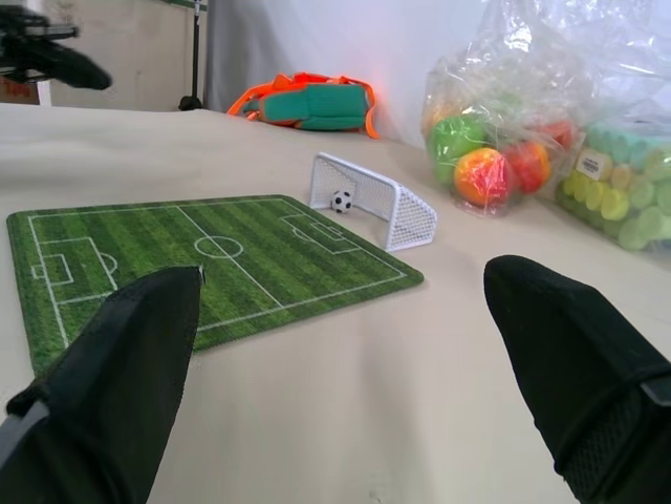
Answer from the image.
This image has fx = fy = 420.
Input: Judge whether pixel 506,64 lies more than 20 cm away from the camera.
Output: Yes.
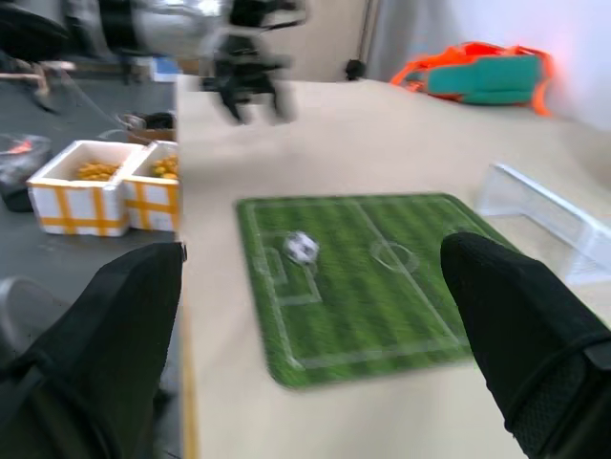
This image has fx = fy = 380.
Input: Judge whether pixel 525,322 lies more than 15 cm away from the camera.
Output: No.
